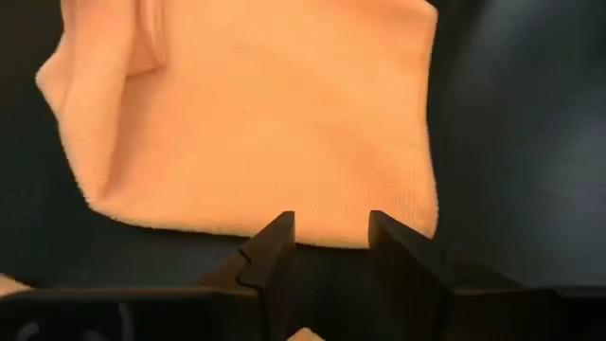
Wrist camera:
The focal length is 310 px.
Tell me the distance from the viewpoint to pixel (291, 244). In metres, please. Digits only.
0.091
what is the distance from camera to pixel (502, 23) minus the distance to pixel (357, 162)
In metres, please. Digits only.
0.083
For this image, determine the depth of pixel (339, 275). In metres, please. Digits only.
0.152
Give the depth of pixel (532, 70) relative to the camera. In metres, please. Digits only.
0.234
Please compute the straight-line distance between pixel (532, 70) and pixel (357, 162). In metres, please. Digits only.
0.174
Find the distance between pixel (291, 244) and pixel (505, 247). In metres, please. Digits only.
0.139
